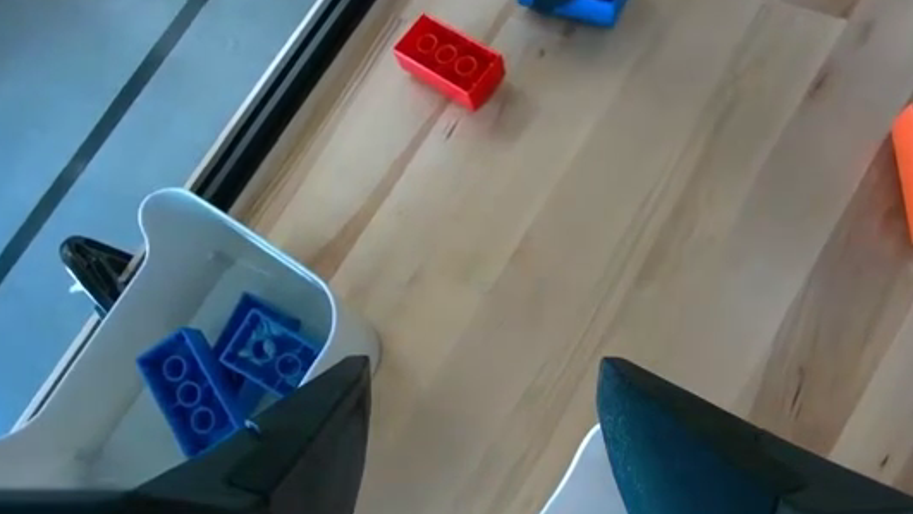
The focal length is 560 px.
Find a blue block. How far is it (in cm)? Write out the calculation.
Position in the image: (181, 368)
Endpoints: (161, 406), (223, 373)
Apparent size = sqrt((223 - 161)^2 + (406 - 373)^2) = 70 px
Physical size ≈ 3.9 cm
Depth = focal length * physical size / apparent size = 560 * 3.9 / 70 = 31.2 cm
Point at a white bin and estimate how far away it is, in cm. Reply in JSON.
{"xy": [97, 440], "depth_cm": 34.1}
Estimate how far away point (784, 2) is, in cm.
31.5
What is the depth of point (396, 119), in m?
0.361
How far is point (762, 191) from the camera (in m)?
0.291
